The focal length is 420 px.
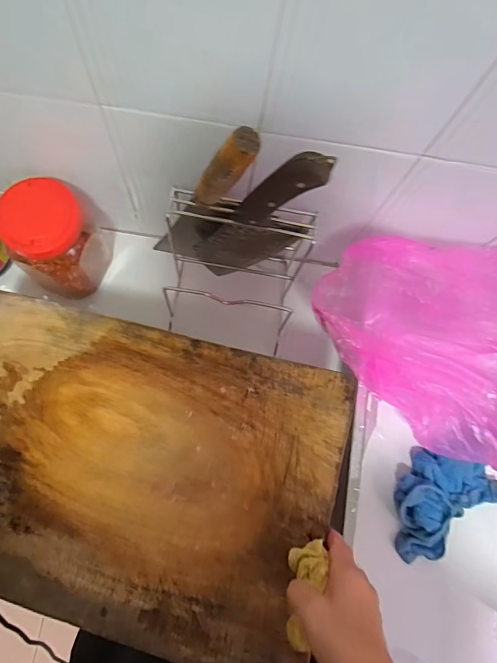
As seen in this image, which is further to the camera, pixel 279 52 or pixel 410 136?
pixel 410 136

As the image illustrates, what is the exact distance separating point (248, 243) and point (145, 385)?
0.657ft

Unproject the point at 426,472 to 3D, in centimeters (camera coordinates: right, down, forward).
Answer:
(19.4, 15.7, 48.8)

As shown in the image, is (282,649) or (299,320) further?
(299,320)

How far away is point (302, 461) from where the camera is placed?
445 mm

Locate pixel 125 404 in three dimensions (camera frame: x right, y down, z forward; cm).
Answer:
(-14.2, 8.2, 46.8)

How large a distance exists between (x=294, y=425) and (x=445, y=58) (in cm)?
33.8

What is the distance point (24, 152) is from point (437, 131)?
520mm

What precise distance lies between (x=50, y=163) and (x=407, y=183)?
0.472 m

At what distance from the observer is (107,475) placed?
45.4cm

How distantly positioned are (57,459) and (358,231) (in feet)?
1.485

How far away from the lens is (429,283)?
44.7 cm

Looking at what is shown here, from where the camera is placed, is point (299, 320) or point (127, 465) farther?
point (299, 320)

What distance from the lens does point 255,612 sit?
410mm

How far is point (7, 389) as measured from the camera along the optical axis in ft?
1.527

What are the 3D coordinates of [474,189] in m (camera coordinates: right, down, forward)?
(0.225, -0.143, 0.447)

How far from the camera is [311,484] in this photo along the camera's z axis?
0.437 m

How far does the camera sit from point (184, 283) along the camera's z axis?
0.640 m

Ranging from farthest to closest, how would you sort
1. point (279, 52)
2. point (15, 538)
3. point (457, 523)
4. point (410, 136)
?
point (457, 523) > point (15, 538) > point (410, 136) > point (279, 52)

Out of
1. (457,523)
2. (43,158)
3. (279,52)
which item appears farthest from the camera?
(43,158)

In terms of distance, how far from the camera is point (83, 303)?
63.1 cm

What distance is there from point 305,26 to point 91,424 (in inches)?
16.42

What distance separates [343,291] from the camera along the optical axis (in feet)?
1.609
